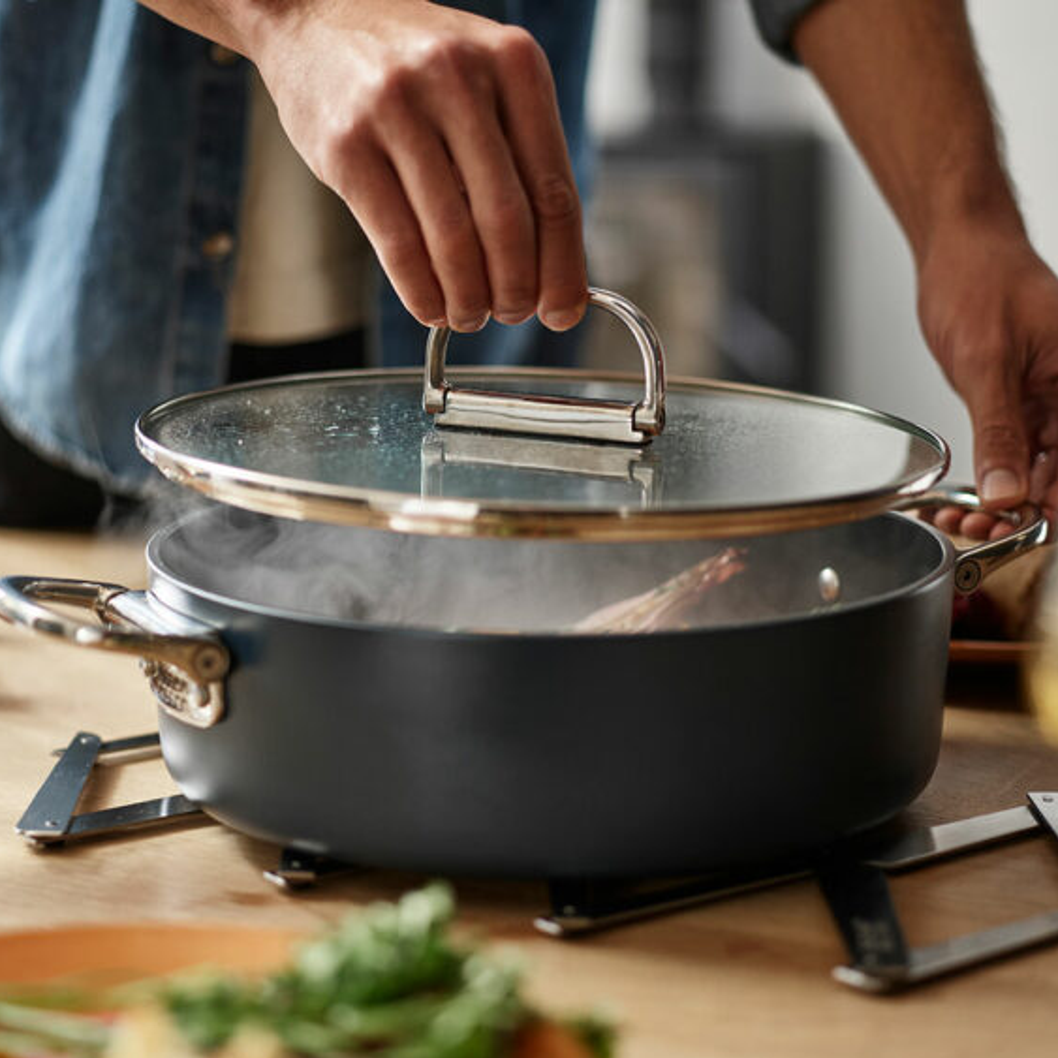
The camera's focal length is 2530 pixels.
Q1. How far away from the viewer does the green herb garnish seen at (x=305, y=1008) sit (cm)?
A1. The green herb garnish seen at (x=305, y=1008) sits about 64.5 cm away.

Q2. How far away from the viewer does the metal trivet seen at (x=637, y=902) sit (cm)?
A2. The metal trivet seen at (x=637, y=902) sits about 81.2 cm away.

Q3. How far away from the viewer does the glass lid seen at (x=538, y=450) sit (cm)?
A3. The glass lid seen at (x=538, y=450) sits about 90.7 cm away.

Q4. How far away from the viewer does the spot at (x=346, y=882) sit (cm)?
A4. The spot at (x=346, y=882) sits about 84.2 cm away.

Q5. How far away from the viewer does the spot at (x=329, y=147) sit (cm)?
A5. The spot at (x=329, y=147) sits about 90.6 cm away.

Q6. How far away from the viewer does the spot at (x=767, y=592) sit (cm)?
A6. The spot at (x=767, y=592) sits about 93.6 cm away.

